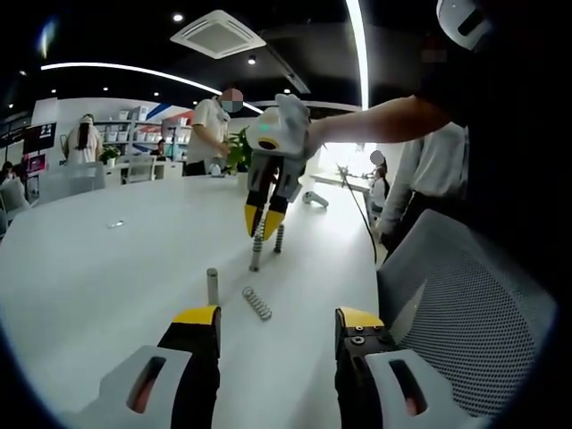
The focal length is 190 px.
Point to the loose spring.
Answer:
(257, 303)

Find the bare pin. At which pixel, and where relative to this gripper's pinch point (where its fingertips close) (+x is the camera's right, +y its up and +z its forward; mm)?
(213,286), offset (-76, -13, 70)

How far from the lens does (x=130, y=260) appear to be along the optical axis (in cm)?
24.4

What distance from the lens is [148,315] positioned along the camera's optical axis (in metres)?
0.159

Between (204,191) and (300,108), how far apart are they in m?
0.738

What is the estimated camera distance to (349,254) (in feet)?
1.303

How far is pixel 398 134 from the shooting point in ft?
0.832

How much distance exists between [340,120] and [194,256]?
13.76 inches

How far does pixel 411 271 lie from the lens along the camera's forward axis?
0.253m

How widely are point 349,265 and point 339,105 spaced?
204.34 inches

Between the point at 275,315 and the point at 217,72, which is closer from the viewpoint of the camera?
the point at 275,315

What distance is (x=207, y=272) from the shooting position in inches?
7.18

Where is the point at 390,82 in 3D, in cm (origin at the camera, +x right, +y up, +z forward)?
(217.9, 272.6, 248.1)

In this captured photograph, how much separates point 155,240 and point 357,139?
435mm

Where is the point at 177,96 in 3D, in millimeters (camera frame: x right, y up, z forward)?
(-2934, 3526, 3918)

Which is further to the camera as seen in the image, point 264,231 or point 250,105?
point 250,105

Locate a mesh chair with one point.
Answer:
(465, 286)

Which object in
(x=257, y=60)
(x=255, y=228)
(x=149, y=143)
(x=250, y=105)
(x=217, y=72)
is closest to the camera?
(x=255, y=228)

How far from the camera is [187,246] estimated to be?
33.4 centimetres

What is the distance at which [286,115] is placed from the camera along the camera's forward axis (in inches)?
7.88
